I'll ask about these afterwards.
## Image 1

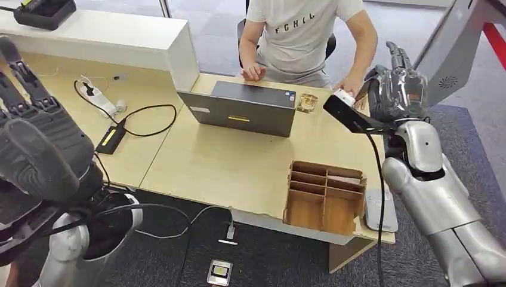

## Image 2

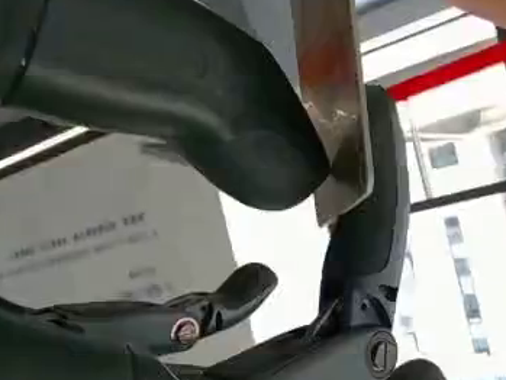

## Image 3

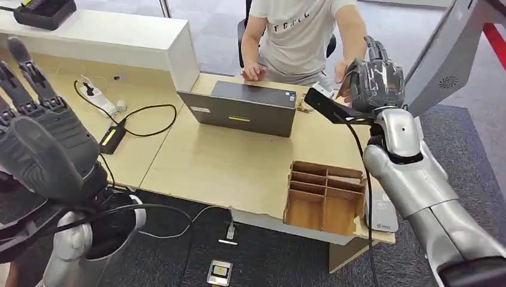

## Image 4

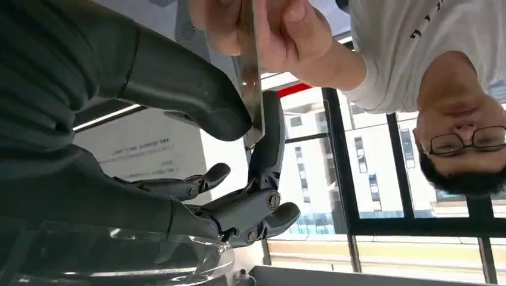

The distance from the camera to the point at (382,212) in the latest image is 3.3 meters.
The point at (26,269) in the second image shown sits 4.2 meters from the camera.
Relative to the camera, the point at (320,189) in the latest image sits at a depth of 3.8 meters.
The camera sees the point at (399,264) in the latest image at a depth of 3.3 meters.
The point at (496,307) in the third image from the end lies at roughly 3.7 meters from the camera.
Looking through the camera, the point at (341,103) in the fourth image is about 3.5 meters away.
